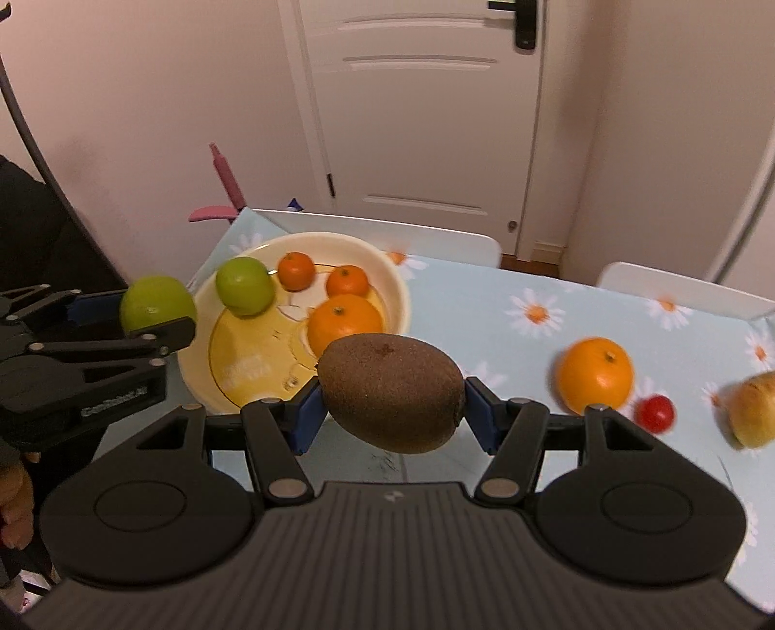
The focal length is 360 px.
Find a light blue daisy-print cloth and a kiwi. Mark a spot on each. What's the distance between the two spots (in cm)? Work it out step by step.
Light blue daisy-print cloth: pixel (504, 326), depth ≈ 29.5 cm
Kiwi: pixel (391, 390), depth ≈ 11.8 cm
Difference in the image plane ≈ 9.5 cm
Depth difference = 29.5 − 11.8 = 17.7 cm
Distance = √(difference in the image plane² + depth difference²) = √(9.5² + 17.7²) = 20.1 cm
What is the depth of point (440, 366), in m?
0.126
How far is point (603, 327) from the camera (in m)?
0.284
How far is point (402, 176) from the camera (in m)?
1.286
